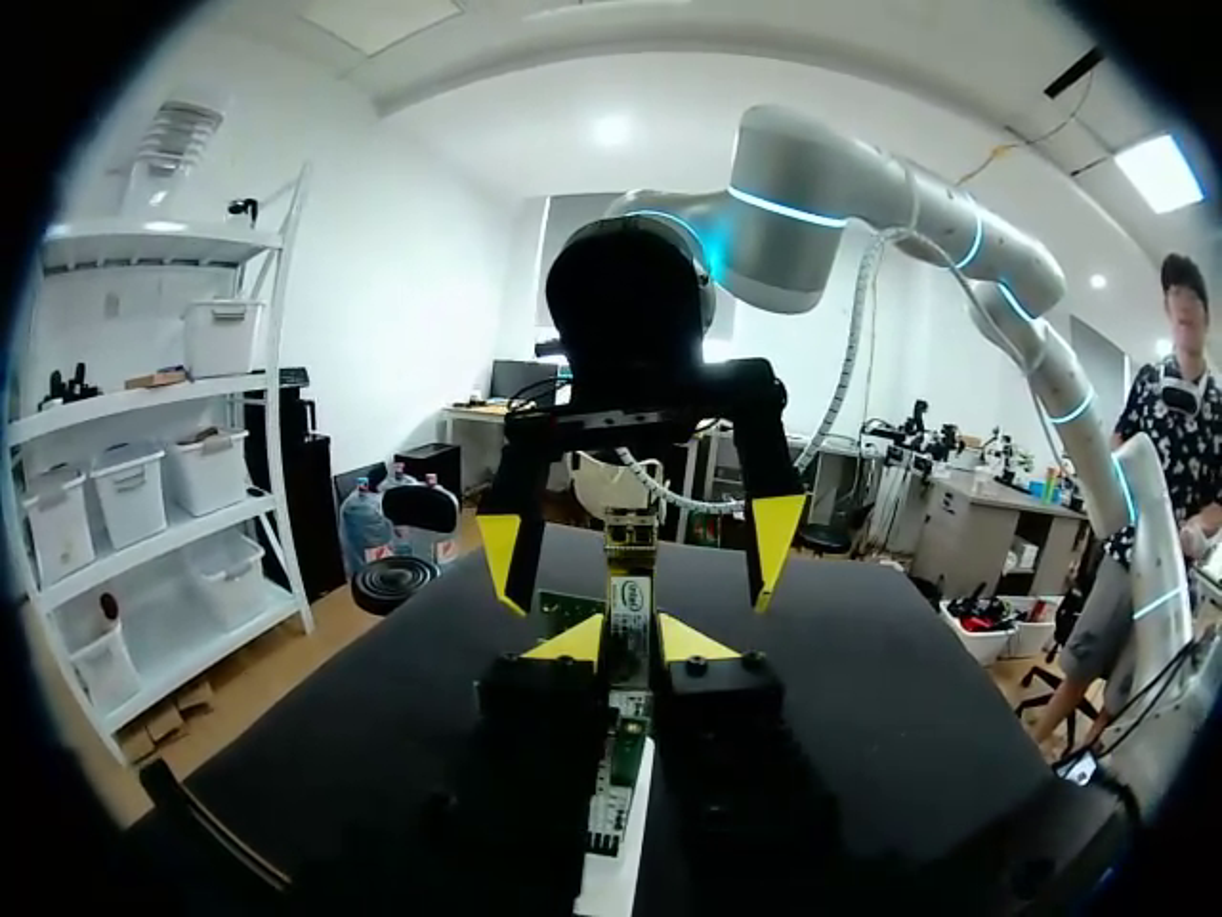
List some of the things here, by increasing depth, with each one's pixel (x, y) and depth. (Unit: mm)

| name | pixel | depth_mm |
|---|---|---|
| black office chair | [380, 587] | 996 |
| black stool | [823, 539] | 1806 |
| black computer monitor | [508, 379] | 3150 |

